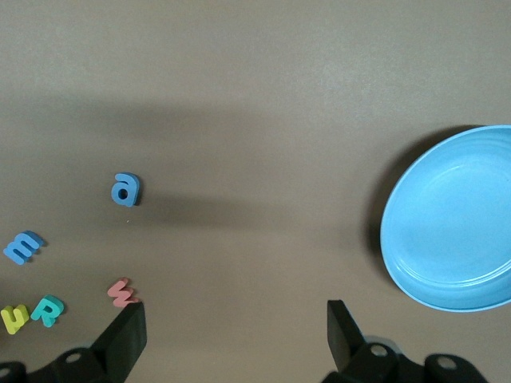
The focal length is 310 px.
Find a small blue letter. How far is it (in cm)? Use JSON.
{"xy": [124, 191], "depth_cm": 31.3}
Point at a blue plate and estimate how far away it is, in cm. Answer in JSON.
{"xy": [445, 221], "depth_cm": 32.4}
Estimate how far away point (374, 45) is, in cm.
27.9
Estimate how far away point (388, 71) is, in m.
0.285
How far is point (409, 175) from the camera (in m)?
0.302
